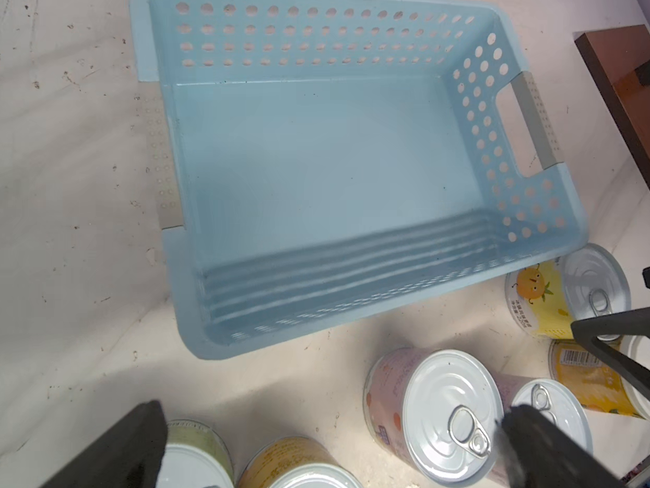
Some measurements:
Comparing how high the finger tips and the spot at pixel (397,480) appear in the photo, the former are higher.
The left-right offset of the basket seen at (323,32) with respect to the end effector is 1.1 cm left.
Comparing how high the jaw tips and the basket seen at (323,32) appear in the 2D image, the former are lower.
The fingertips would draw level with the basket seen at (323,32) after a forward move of 25.2 cm.
